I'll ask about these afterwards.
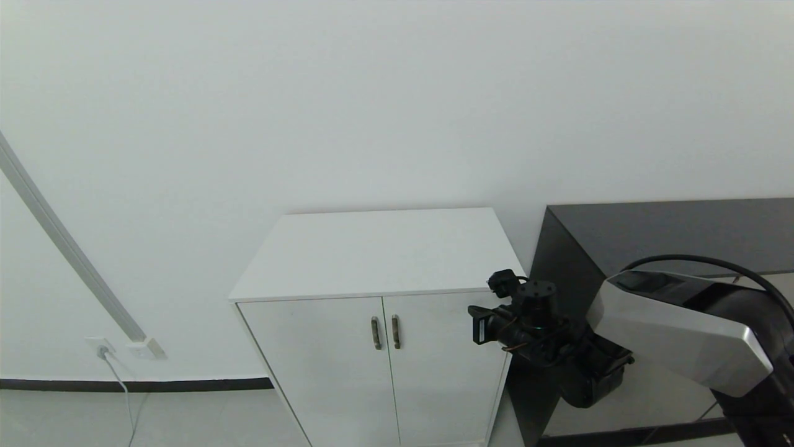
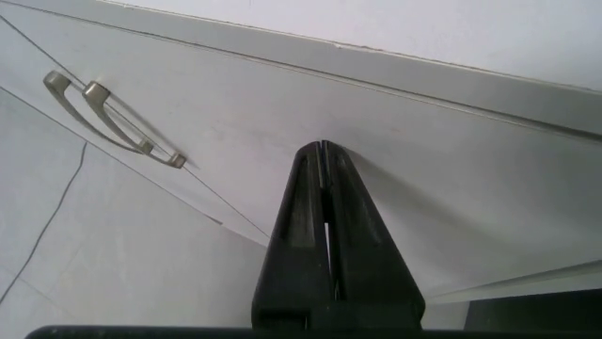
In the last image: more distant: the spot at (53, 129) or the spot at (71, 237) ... the spot at (53, 129)
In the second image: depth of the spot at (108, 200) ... 109.2cm
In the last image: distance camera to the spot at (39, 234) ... 111.8cm
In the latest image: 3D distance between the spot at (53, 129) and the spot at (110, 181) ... 45.2cm
